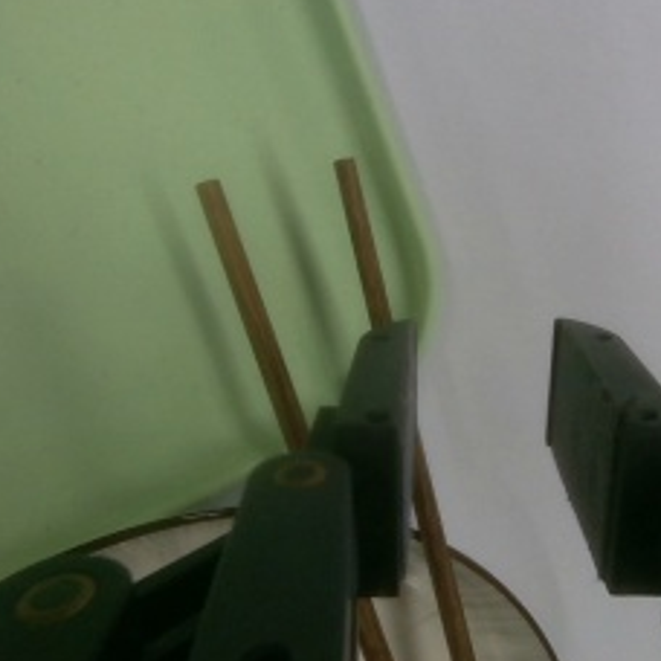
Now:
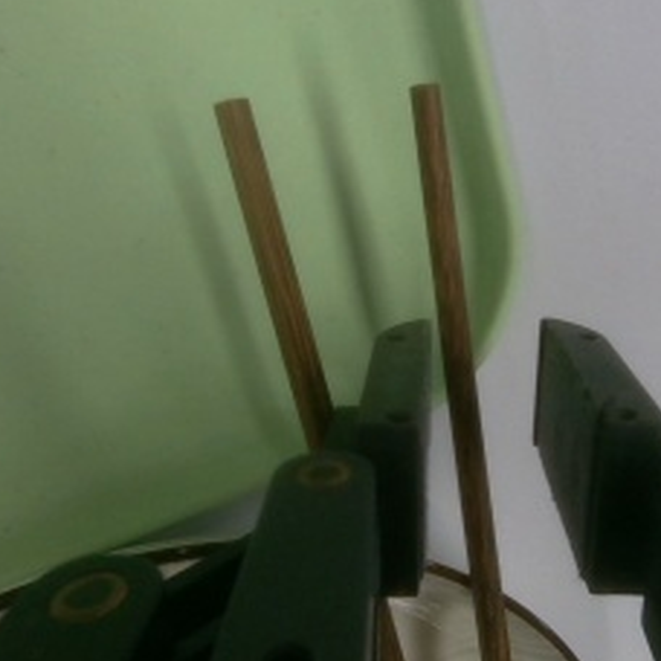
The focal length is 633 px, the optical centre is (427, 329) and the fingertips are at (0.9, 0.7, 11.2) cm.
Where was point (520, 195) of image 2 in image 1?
[437, 233]
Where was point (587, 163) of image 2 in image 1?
[491, 204]
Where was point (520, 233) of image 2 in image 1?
[440, 261]
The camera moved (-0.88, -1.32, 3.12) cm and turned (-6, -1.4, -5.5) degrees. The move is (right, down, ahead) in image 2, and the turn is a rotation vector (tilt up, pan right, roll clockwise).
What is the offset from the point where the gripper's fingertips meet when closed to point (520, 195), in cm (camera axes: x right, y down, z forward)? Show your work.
In image 1: (437, 233)
Lens distortion: small
Without the rotation = (437, 233) rotated by (6, 1.4, 5.5) degrees = (465, 166)
Shift in x = 465 - 520 = -55 px
Pixels from centre = 465 - 427 = 38 px
Depth = (focal length * move right - pixels from centre * move ahead) / shift = (633 * (-0.88) - 38 * 3.12) / (-55) = (-557.04 - 118.56) / (-55) = -675.6 / (-55) = 12.3 cm
Right of the camera = (x - centre x) * depth / focal length = (520 - 427) * 12.3 / 633 = 1.8 cm
Down from the camera = (y - centre y) * depth / focal length = (195 - 329) * 12.3 / 633 = -2.6 cm
Offset = (right, down, depth) - fingertips = (1.8, -2.6, 12.3) - (0.9, 0.7, 11.2) = (0.9, -3.3, 1.1) cm
Between the fingers? no
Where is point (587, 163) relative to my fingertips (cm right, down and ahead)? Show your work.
In image 1: (491, 204)
Lens distortion: small
Without the rotation = (491, 204) rotated by (6, 1.4, 5.5) degrees = (524, 141)
Shift in x = 524 - 587 = -63 px
Pixels from centre = 524 - 427 = 97 px
Depth = (focal length * move right - pixels from centre * move ahead) / shift = (633 * (-0.88) - 97 * 3.12) / (-63) = (-557.04 - 302.64) / (-63) = -859.68 / (-63) = 13.6 cm
Right of the camera = (x - centre x) * depth / focal length = (587 - 427) * 13.6 / 633 = 3.4 cm
Down from the camera = (y - centre y) * depth / focal length = (163 - 329) * 13.6 / 633 = -3.6 cm
Offset = (right, down, depth) - fingertips = (3.4, -3.6, 13.6) - (0.9, 0.7, 11.2) = (2.5, -4.3, 2.4) cm
Between the fingers? no
